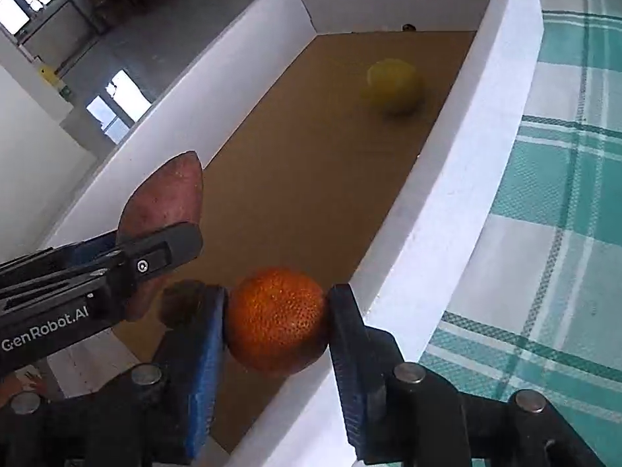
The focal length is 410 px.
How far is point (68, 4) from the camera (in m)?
4.313
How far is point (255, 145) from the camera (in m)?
0.427
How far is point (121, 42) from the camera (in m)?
3.823
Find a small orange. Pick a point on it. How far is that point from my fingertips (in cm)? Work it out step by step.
Where the fingertips would meet: pixel (278, 305), depth ~ 12.9 cm
Small orange: pixel (277, 327), depth ~ 10.5 cm
Ahead = object depth - fingertip depth = 10.5 - 12.9 = -2.4 cm
Right of the fingertips ~ 0.0 cm
Down from the fingertips ~ 0.0 cm
Total distance = sqrt(ahead**2 + right**2 + down**2) = sqrt((-2.4)**2 + 0.0**2 + 0.0**2) = 2.4 cm
